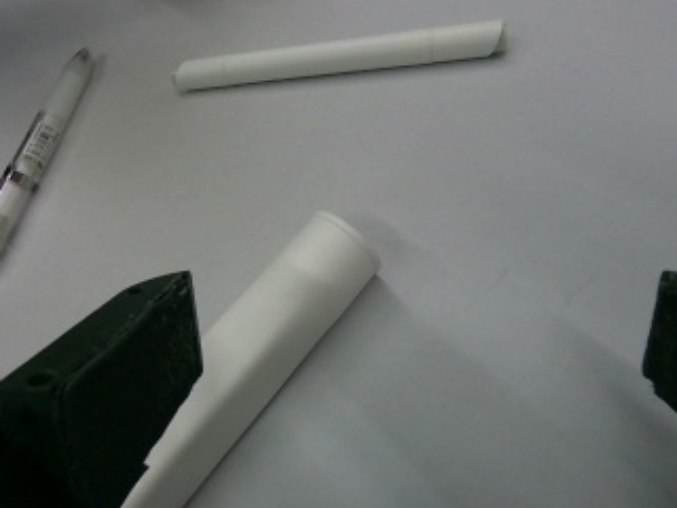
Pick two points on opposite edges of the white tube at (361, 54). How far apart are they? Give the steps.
True size ~ 14.1 cm
Edge pixels: (173, 78), (503, 37)
Size in pixels = sqrt((503 - 173)**2 + (78 - 37)**2) = 333 px
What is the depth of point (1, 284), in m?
0.17
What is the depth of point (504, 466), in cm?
10.5
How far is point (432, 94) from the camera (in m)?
0.18
